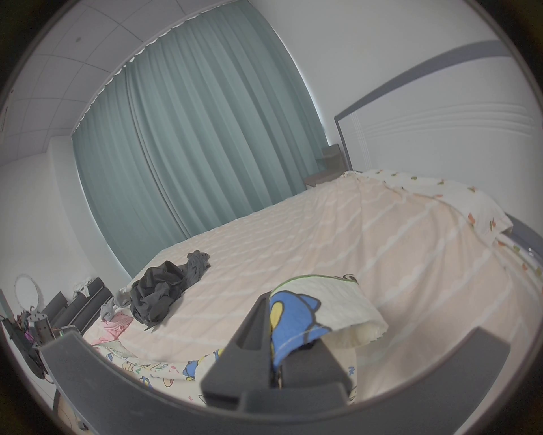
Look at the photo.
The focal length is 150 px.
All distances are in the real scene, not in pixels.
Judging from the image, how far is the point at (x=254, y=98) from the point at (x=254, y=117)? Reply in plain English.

The real-world distance between the point at (x=254, y=98) and the point at (x=254, y=117) is approximately 7.7 in.

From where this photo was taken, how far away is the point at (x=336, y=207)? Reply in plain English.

The distance from the camera to the point at (x=336, y=207) is 18.5 in.

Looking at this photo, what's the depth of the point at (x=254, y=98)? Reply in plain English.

The point at (x=254, y=98) lies at roughly 44.0 in from the camera.

